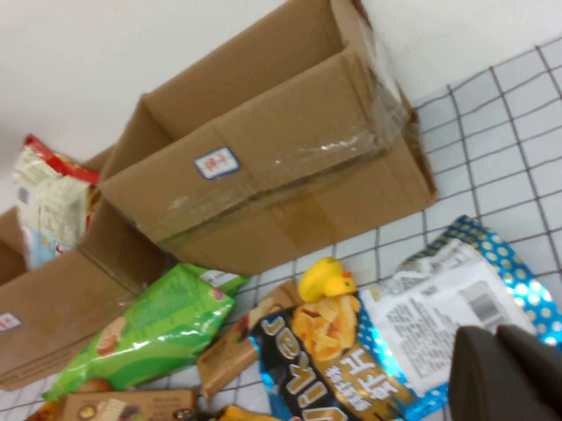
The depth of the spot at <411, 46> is 60.4 centimetres.
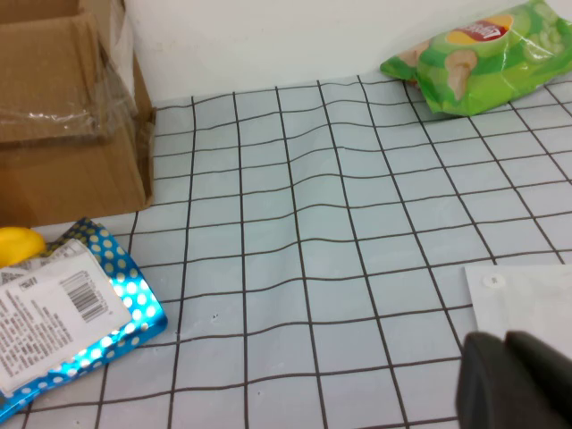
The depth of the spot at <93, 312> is 36.1 centimetres.
